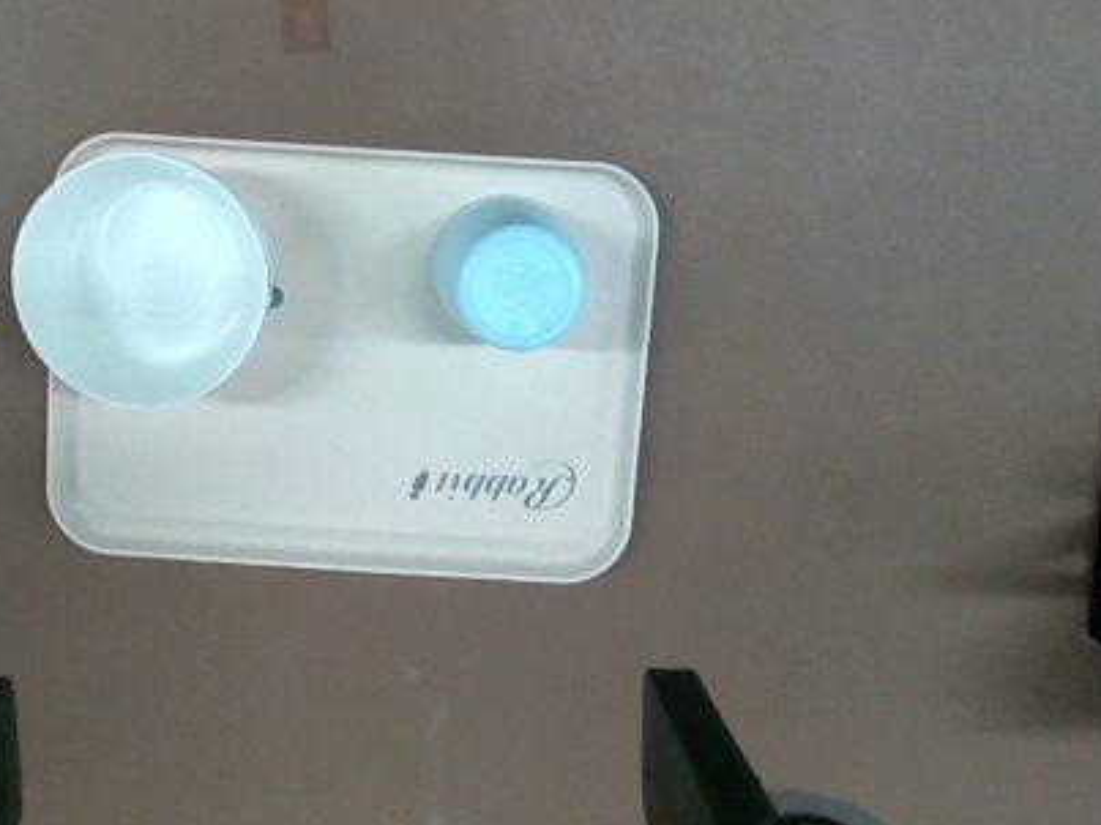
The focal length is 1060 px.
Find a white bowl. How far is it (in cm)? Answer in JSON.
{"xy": [143, 277], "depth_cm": 53.2}
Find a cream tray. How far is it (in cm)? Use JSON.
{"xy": [342, 514], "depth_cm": 56.2}
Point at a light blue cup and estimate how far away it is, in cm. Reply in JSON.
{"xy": [512, 277], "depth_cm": 44.7}
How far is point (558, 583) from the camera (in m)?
0.567
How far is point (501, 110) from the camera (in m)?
0.538
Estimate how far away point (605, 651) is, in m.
0.572
